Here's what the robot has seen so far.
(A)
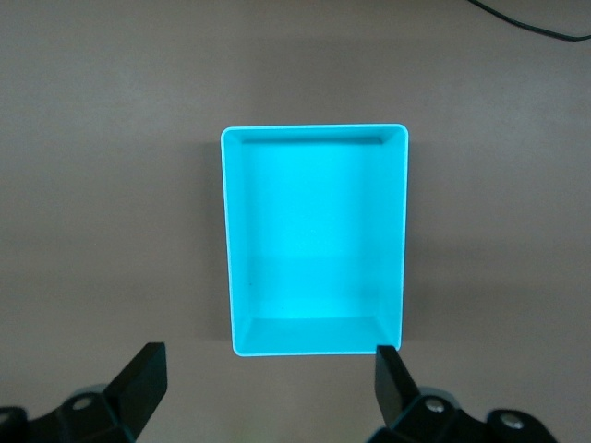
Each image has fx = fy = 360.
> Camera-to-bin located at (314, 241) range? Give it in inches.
22.6
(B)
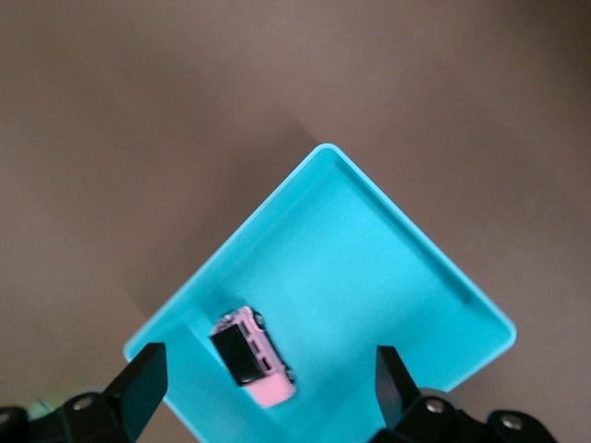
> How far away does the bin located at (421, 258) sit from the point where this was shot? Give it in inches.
15.6
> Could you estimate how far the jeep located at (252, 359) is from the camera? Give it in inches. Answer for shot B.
15.9
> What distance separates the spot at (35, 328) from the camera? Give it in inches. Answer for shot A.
23.8
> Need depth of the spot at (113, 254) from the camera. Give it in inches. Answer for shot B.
18.8
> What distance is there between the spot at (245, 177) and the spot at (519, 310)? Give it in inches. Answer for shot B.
13.5
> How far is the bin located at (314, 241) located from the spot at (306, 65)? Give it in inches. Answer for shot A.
10.6
